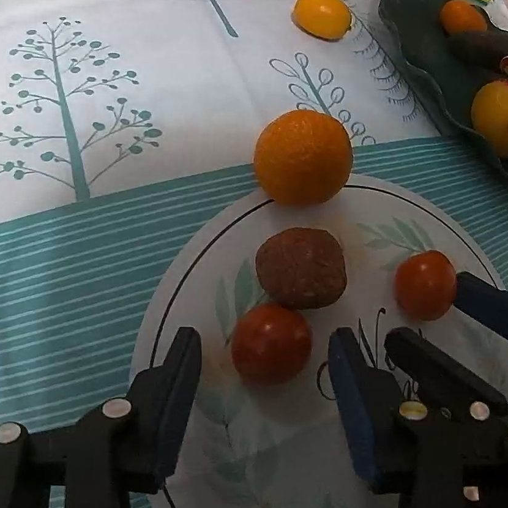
**Question:** Is the red tomato seen at (273, 338) more than 0.012 metres wide, edge to edge? Return a boolean.
**Answer:** true

**Question:** Can you estimate how wide the small orange seen at (303, 153) actually is?
**Answer:** 0.038 metres

**Question:** Is the red tomato seen at (273, 338) or the smaller orange seen at (456, 14) the nearer one?
**Answer:** the red tomato

